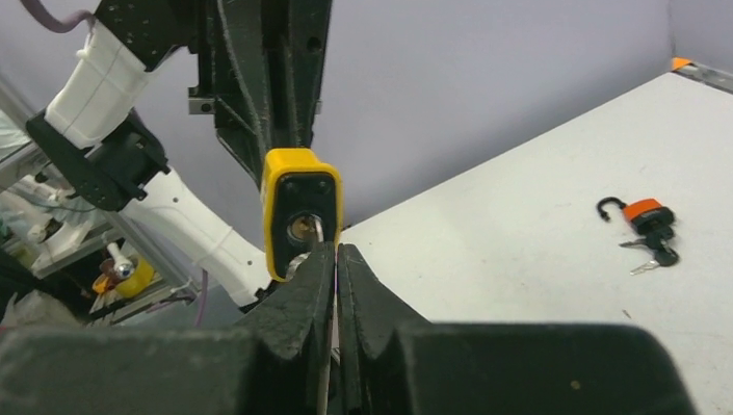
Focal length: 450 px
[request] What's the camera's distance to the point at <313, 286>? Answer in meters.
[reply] 0.101
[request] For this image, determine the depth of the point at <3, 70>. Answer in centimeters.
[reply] 64.4
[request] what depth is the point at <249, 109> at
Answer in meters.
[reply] 0.232
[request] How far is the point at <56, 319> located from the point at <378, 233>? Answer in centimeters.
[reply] 222.9
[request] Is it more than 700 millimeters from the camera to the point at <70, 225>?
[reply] Yes
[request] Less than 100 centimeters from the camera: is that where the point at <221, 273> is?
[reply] Yes
